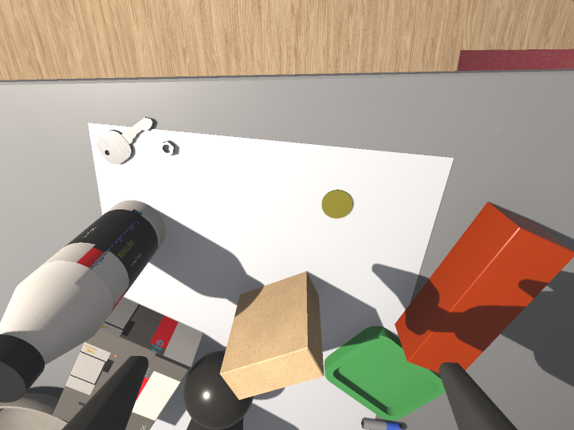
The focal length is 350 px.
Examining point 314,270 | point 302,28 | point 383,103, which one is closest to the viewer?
point 383,103

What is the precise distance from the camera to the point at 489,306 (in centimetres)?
26.1

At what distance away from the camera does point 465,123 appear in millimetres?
250

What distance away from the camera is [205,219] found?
0.290m

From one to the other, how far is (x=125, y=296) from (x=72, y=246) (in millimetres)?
126

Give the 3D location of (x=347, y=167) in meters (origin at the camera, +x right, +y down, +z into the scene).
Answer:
(0.046, -0.036, 0.266)

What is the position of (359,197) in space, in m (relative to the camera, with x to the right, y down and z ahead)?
(0.057, -0.014, 0.276)

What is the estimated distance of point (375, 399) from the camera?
0.371m

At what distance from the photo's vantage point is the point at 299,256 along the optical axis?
302mm

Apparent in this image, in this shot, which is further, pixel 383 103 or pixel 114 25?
pixel 114 25

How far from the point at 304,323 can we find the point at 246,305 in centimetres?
7.1

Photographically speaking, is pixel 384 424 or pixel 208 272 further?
pixel 384 424

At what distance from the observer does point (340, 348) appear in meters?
0.343

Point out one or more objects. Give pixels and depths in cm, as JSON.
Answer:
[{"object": "nut", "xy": [165, 150], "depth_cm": 26.3}, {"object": "coin", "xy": [336, 204], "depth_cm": 27.7}, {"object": "bottle", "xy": [74, 293], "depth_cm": 18.9}, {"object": "ball", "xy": [212, 395], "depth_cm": 29.7}, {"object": "box", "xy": [274, 338], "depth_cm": 24.9}, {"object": "key", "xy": [121, 142], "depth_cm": 26.1}]

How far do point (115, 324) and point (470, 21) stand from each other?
107.4cm

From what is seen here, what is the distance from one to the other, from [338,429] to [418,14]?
3.201ft

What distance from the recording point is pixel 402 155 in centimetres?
26.0

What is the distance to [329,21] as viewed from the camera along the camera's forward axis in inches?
36.63
